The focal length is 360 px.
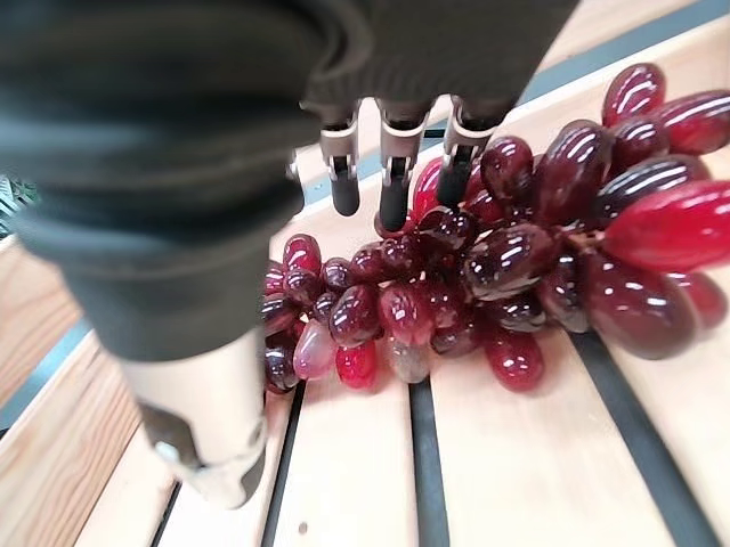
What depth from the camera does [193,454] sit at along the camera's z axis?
2.93 inches

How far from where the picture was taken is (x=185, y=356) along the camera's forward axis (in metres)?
0.062

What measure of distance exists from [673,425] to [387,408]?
9.1 cm

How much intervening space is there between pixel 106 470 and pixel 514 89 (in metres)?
0.268

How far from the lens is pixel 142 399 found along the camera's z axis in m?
0.067

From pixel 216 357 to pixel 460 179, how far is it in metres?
0.124

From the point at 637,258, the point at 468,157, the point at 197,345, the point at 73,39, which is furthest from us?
the point at 468,157

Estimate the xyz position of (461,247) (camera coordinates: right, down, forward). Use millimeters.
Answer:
(47, -18, 148)

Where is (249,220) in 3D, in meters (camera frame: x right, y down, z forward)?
(-0.015, -0.011, 0.055)

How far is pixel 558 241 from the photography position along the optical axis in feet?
0.402

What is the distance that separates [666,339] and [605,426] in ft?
0.112

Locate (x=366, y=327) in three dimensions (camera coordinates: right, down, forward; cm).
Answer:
(0.8, 1.5, 14.7)

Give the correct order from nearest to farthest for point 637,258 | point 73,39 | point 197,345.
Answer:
point 73,39 → point 197,345 → point 637,258

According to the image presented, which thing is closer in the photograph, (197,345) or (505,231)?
(197,345)

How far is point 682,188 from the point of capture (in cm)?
9.0

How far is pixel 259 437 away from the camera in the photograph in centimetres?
8.4

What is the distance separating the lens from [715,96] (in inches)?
4.65

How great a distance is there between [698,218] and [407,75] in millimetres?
76

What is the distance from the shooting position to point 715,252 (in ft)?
0.274

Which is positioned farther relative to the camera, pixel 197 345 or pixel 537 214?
pixel 537 214

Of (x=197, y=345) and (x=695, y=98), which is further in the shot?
(x=695, y=98)

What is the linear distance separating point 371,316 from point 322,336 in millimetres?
29

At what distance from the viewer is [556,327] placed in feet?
0.469
